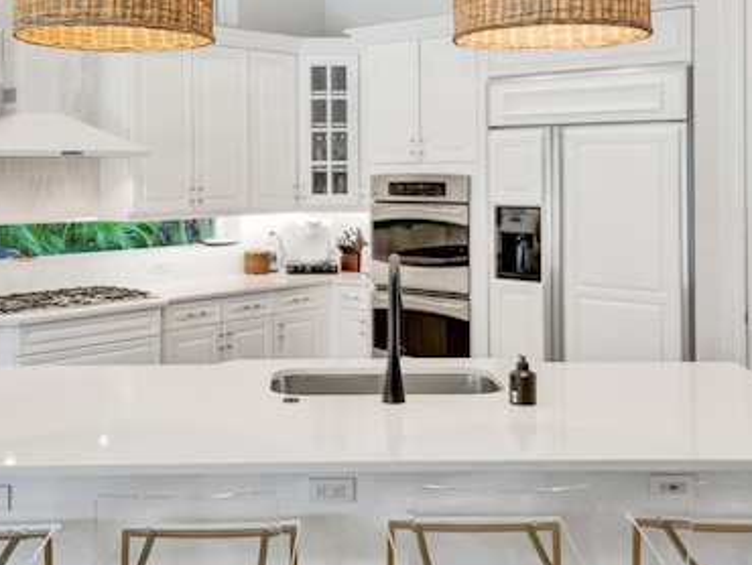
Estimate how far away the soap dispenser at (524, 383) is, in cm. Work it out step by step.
Edges: (522, 355), (522, 406)
Actual size ≈ 13.9 cm
Size in pixels = 406 - 355 = 51 px
Focal length ≈ 980 px
Depth = focal length * actual size / size in pixels = 980 * 13.9 / 51 = 267.1 cm
